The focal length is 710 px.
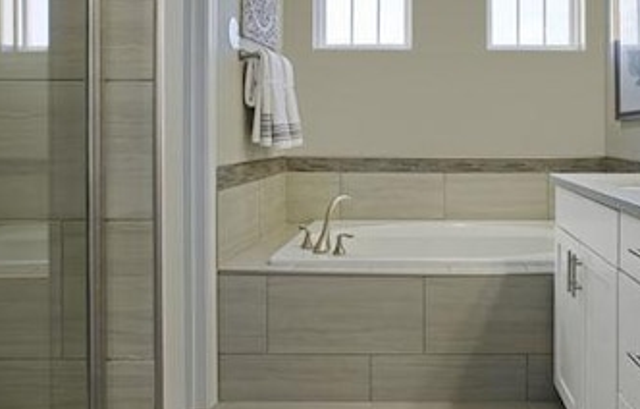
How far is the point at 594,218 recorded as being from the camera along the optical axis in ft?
6.47

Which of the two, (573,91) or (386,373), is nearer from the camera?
(386,373)

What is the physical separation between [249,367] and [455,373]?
0.80 metres

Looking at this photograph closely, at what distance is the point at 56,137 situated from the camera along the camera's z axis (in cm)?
162

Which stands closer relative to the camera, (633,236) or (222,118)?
(633,236)

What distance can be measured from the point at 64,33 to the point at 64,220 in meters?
0.40

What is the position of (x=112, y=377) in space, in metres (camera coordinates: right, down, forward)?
(-0.45, 0.38, 1.68)

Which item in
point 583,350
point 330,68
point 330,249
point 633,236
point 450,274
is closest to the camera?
point 633,236

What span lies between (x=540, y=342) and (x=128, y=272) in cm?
170

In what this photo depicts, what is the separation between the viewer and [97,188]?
1623 mm

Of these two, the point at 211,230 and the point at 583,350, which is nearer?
the point at 583,350

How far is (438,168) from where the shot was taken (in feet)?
13.1

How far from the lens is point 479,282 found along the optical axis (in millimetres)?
2752

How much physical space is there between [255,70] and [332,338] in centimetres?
126

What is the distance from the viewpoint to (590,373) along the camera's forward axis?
2.02 meters

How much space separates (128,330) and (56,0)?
73 cm

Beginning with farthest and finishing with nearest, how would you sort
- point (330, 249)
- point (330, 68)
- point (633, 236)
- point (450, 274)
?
point (330, 68)
point (330, 249)
point (450, 274)
point (633, 236)

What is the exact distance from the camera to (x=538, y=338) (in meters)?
2.72

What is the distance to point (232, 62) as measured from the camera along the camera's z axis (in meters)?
3.13

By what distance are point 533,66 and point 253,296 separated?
2.13 metres

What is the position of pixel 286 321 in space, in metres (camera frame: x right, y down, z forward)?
(-0.12, 0.45, 2.85)

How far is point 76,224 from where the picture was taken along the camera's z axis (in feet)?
5.34

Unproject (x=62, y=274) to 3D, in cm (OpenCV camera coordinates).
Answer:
(-54, 15, 165)
